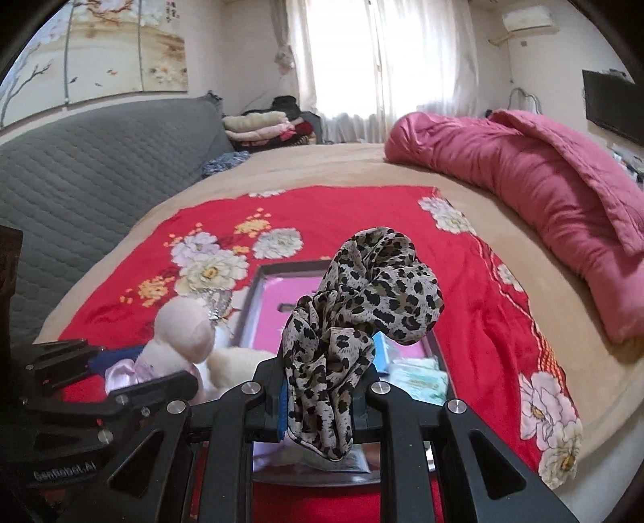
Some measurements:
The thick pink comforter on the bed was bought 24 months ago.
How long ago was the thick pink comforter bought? 24 months ago
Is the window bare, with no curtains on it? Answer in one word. No
What's the camera depth reading for the bunched leopard-print scarf seen at x=362, y=306, in centimeters? 9.5 cm from the camera.
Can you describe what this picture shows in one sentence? A black robotic gripper holds up a bunched leopard-print cloth over a bed with a red floral blanket, a tray of items, a plush toy and a thick pink comforter, in a bright bedroom.
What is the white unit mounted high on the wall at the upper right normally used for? Cooling the room
Compared with point x=293, y=80, is point x=422, y=396 farther from the camera? No.
